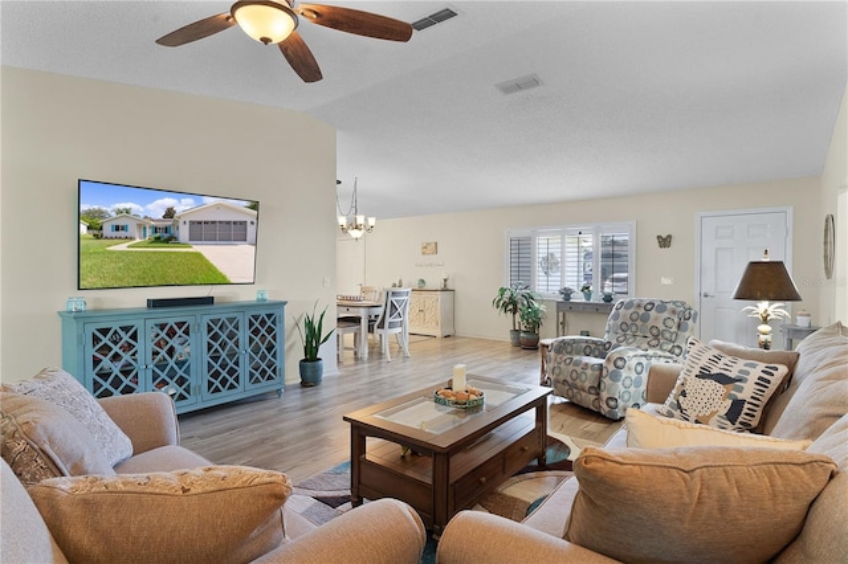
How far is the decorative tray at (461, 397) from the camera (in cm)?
240.2
